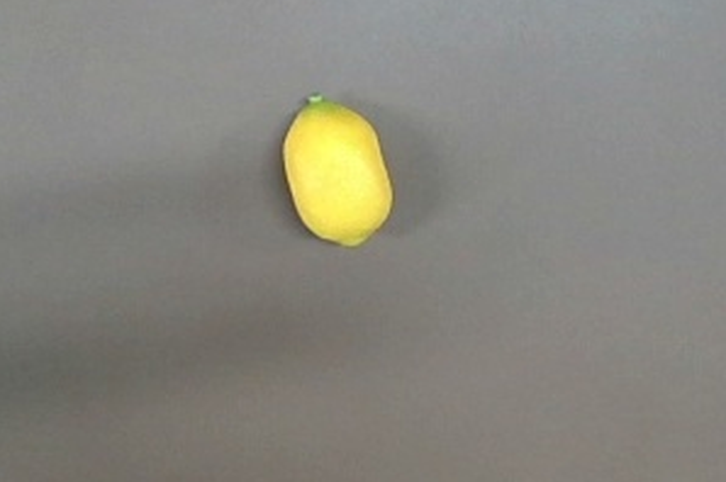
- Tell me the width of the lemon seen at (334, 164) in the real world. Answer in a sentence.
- A grasp on the lemon seen at (334, 164) requires a jaw opening of about 58mm.
